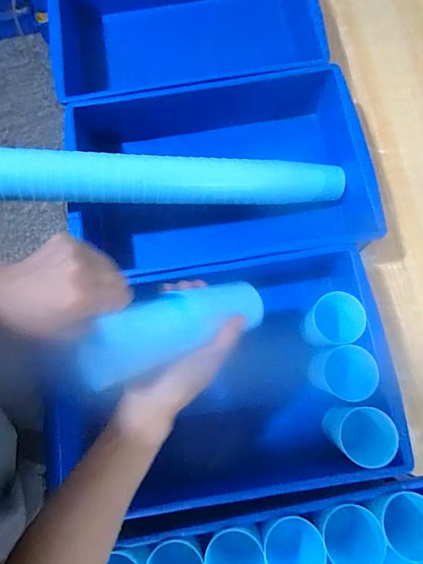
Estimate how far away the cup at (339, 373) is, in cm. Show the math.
Endpoints: (307, 373), (379, 373)
Physical size ≈ 9.4 cm
Size in pixels = 379 − 307 = 72 px
Focal length ≈ 380 px
Depth = focal length × physical size ÷ size in pixels = 380 × 9.4 ÷ 72 = 49.6 cm
